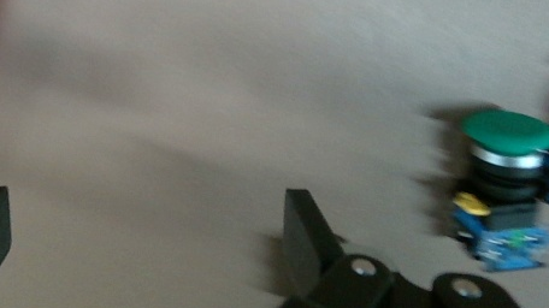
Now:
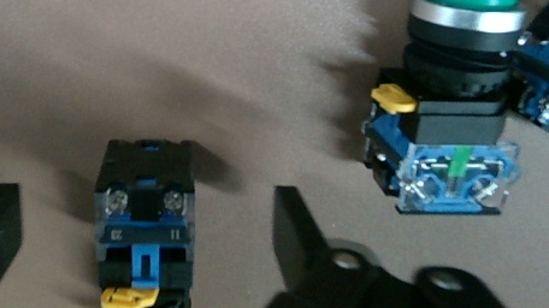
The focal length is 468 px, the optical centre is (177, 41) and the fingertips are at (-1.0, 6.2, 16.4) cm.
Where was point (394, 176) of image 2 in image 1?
[474, 247]
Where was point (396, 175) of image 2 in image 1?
[476, 247]
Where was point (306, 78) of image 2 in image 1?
[406, 187]
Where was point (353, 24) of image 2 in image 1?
[433, 155]
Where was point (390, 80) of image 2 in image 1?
[465, 190]
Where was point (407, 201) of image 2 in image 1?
[488, 264]
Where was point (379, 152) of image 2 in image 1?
[460, 230]
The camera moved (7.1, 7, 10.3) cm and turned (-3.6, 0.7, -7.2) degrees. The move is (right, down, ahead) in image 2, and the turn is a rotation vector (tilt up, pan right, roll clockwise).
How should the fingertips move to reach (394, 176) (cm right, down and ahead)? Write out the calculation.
In image 1: (474, 247)
Lens distortion: too large to triangulate
Depth ~ 14.9 cm
Right of the camera = (x - centre x) * depth / focal length = (394 - 177) * 14.9 / 468 = 6.9 cm
Down from the camera = (y - centre y) * depth / focal length = (176 - 41) * 14.9 / 468 = 4.3 cm
From the fingertips = (right, down, depth) - fingertips = (6.9, 4.3, 14.9) - (-1.0, 6.2, 16.4) = (7.9, -1.9, -1.5) cm
Between the fingers? no
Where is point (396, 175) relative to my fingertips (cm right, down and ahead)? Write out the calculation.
In image 1: (476, 247)
Lens distortion: too large to triangulate
Depth ~ 14.7 cm
Right of the camera = (x - centre x) * depth / focal length = (396 - 177) * 14.7 / 468 = 6.9 cm
Down from the camera = (y - centre y) * depth / focal length = (175 - 41) * 14.7 / 468 = 4.2 cm
From the fingertips = (right, down, depth) - fingertips = (6.9, 4.2, 14.7) - (-1.0, 6.2, 16.4) = (7.9, -2.0, -1.7) cm
Between the fingers? no
